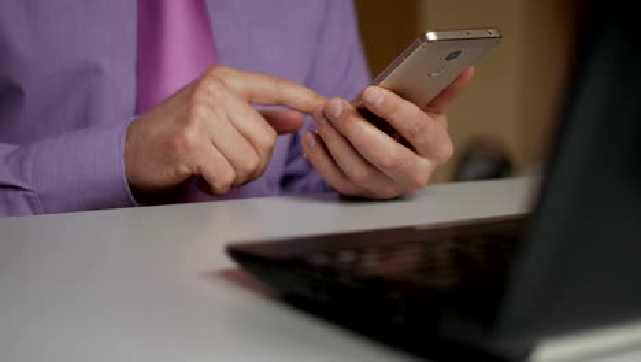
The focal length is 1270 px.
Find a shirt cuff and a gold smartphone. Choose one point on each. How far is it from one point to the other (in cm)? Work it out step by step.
Shirt cuff: at (82, 170), depth ≈ 98.2 cm
Gold smartphone: at (430, 67), depth ≈ 89.5 cm
Gap in the image plane ≈ 27.0 cm
Depth gap = 98.2 − 89.5 = 8.7 cm
Distance = √(gap in the image plane² + depth gap²) = √(27.0² + 8.7²) = 28.4 cm
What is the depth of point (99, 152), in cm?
98.3
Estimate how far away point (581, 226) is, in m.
0.542
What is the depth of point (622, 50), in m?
0.527
